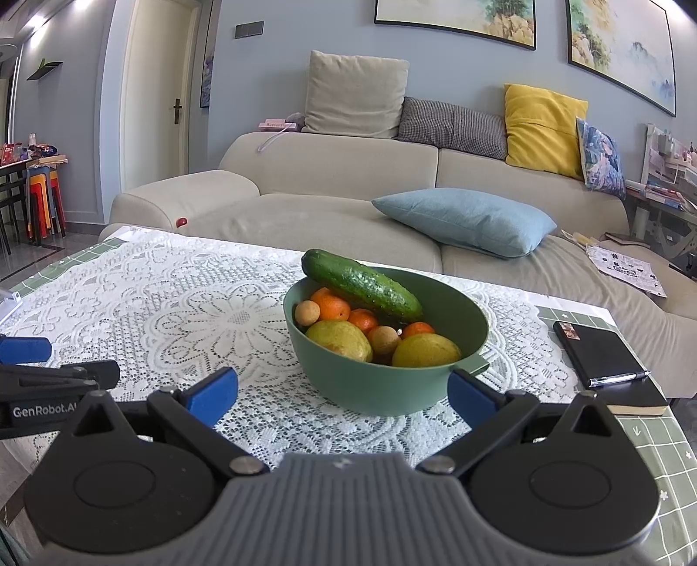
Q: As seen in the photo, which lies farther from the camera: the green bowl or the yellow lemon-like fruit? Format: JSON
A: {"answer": "yellow lemon-like fruit"}
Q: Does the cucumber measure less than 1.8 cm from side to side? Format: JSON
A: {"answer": false}
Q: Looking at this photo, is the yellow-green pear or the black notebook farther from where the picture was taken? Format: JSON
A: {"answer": "black notebook"}
